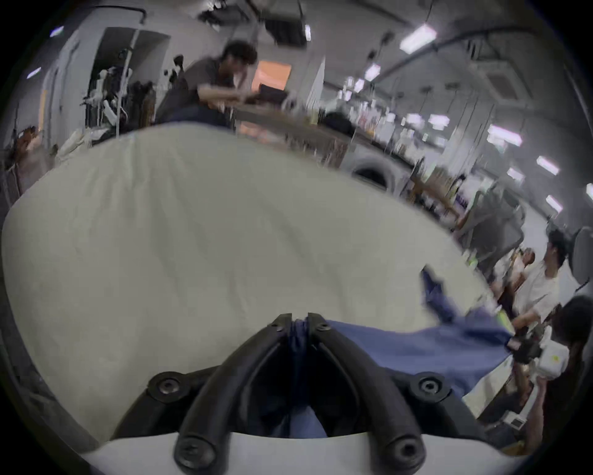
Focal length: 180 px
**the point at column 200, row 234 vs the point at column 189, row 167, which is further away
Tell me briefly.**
Probably the point at column 189, row 167.

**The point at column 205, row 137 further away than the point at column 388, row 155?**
no

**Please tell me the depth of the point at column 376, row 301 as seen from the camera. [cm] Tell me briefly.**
27 cm or so.

